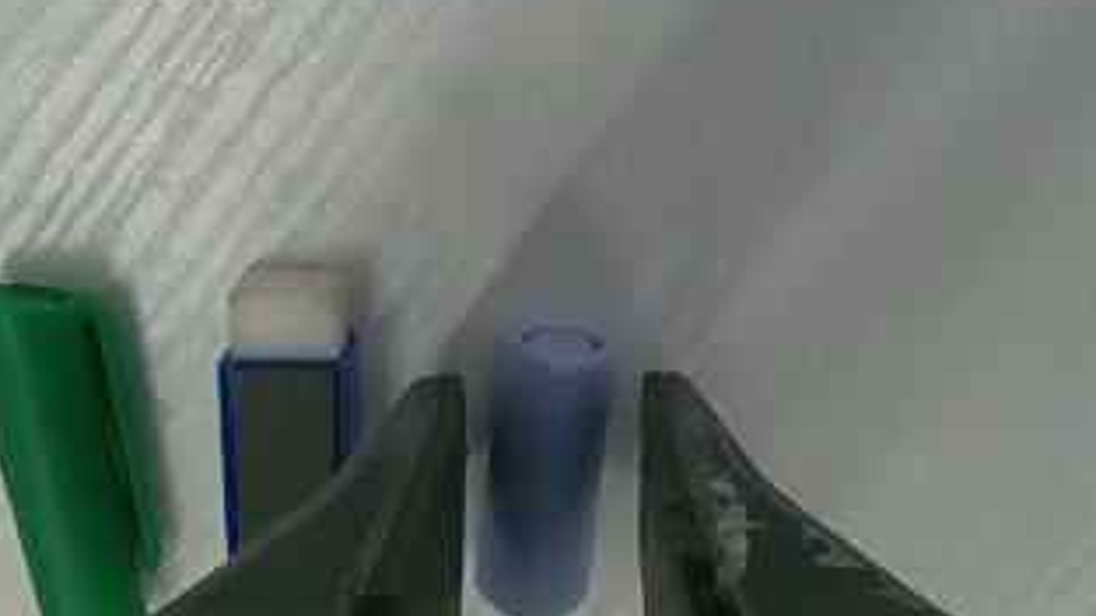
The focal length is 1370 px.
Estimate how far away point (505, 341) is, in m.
0.147
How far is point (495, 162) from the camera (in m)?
0.144
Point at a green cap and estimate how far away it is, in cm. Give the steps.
Position in the image: (54, 372)
Edges: (5, 477), (150, 436)
Size in the image = sqrt((150 - 5)^2 + (477 - 436)^2) = 151 px
Actual size: about 1.5 cm
Distance from the camera = focal length * actual size / size in the image = 1370 * 1.5 / 151 = 13.6 cm
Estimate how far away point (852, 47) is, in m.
0.142
